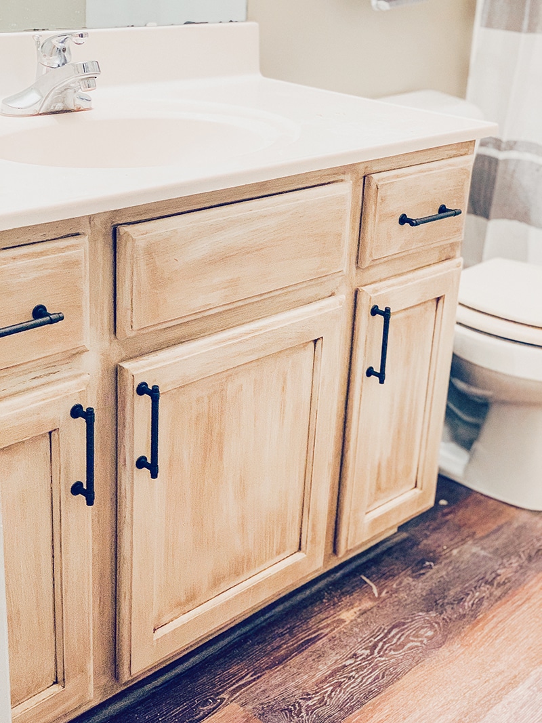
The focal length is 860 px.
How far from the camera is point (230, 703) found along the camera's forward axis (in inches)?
52.4

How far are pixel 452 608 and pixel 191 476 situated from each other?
652mm

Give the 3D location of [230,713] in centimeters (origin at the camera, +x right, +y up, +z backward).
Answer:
(-6, -54, -131)

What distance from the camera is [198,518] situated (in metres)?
1.23

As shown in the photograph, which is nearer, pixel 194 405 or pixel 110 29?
pixel 194 405

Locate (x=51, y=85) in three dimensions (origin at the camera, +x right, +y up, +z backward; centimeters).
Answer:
(-33, 41, -129)

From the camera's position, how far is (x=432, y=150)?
136 cm

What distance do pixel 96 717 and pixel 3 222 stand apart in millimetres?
777

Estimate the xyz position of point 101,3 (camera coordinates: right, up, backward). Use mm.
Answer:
(-282, 597, -1435)

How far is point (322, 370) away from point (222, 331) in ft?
0.72

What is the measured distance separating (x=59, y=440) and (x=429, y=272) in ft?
2.34

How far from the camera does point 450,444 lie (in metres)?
2.06

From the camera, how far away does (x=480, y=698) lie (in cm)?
136

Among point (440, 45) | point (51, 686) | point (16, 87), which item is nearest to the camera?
point (51, 686)

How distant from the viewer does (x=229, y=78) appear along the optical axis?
5.33 ft

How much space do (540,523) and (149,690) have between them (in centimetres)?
94

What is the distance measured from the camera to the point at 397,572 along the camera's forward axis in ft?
5.47

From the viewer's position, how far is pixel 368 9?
6.06ft

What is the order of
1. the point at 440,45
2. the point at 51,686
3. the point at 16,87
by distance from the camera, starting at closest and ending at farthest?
1. the point at 51,686
2. the point at 16,87
3. the point at 440,45

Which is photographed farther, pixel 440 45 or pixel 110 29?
pixel 440 45

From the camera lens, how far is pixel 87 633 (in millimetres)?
1146

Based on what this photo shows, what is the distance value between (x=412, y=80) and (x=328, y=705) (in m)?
1.40

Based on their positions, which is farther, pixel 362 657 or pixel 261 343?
pixel 362 657
